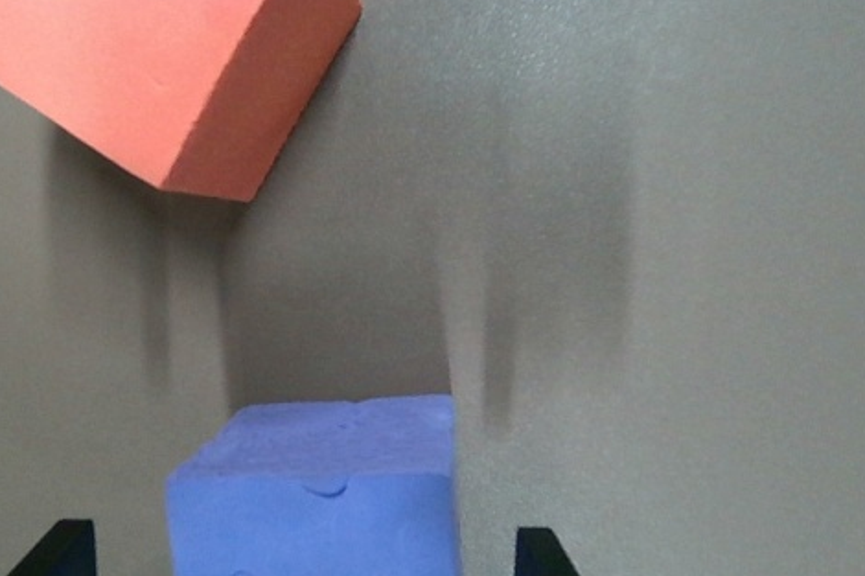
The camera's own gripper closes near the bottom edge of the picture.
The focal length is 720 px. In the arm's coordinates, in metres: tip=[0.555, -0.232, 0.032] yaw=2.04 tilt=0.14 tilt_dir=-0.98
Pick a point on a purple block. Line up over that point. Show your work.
Purple block: pixel (313, 562)
Where the gripper would land: (307, 562)
Gap right in the image ≈ 0.005 m
Gap up in the image ≈ 0.010 m
Image right, in the arm's axes = (cos(yaw), sin(yaw)) = (cos(2.04), sin(2.04)) = (-0.452, 0.892)
Image up, in the arm's axes = (-sin(yaw), cos(yaw)) = (-0.892, -0.452)
Move = gap right × image right + gap up × image up = 0.005 × (-0.452, 0.892) + 0.010 × (-0.892, -0.452) = (-0.011, 0.000) m
Target = tip + move = (0.555, -0.232) + (-0.011, 0.000) = (0.544, -0.232) m
Length of the move = √((-0.011)² + 0.000²) = 0.011 m
Lined up before the move (within 0.02 m)? 0.011 < 0.02, so yes
